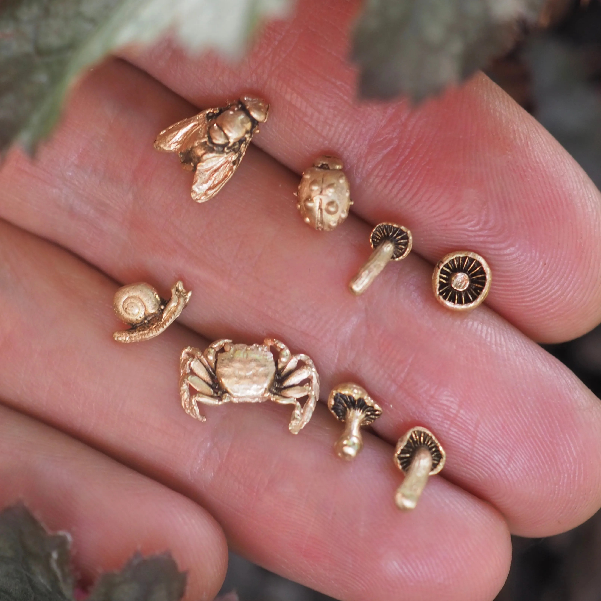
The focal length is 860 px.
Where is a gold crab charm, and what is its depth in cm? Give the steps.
Position in the image: (248, 378)
Endpoints: (180, 372), (318, 384)
Span in the image = sqrt((318 - 180)**2 + (384 - 372)**2) = 139 px
Physical span ~ 1.3 cm
Distance from the camera = focal length * physical span / span in the image = 860 * 1.3 / 139 = 8.0 cm
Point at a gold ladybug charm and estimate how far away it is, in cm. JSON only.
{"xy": [324, 194], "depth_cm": 7.7}
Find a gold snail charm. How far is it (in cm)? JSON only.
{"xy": [147, 310], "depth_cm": 8.1}
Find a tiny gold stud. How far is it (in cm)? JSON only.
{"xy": [416, 464], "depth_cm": 7.9}
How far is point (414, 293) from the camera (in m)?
0.082
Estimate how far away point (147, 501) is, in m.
0.078
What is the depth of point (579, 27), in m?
0.089
